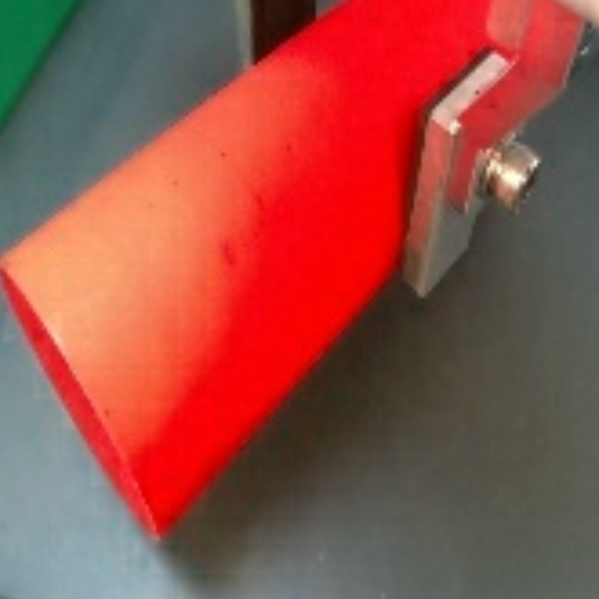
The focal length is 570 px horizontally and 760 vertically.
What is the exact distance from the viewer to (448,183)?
0.113 meters

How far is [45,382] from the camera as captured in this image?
159 mm

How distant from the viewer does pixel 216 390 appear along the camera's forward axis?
106mm

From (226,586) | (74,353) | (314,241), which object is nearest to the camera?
(74,353)

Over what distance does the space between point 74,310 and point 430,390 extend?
10.1 cm

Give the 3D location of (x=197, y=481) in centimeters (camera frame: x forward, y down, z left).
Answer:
(11.0, 2.6, 1.9)

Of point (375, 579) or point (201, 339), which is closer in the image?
point (201, 339)

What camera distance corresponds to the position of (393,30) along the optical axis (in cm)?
13.6

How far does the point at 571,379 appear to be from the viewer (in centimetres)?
16.3

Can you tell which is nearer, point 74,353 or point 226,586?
point 74,353

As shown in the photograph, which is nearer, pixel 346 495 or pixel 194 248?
pixel 194 248

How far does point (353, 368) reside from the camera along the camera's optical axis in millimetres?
163

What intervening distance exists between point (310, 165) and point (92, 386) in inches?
2.08

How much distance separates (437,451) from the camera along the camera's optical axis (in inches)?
6.00

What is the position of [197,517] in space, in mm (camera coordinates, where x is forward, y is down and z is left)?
(144, 41, 25)

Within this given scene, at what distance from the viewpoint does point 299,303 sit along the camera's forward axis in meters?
0.115

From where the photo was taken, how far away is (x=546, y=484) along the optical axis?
0.149m

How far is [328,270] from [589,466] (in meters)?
0.088

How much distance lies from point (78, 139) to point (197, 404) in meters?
0.127

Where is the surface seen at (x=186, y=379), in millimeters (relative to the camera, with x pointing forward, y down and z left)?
(102, 11, 20)

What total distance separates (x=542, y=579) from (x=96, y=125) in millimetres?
178

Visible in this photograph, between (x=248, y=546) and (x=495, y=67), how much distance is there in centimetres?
9.9

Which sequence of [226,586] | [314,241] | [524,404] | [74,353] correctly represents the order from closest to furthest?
[74,353] → [314,241] → [226,586] → [524,404]
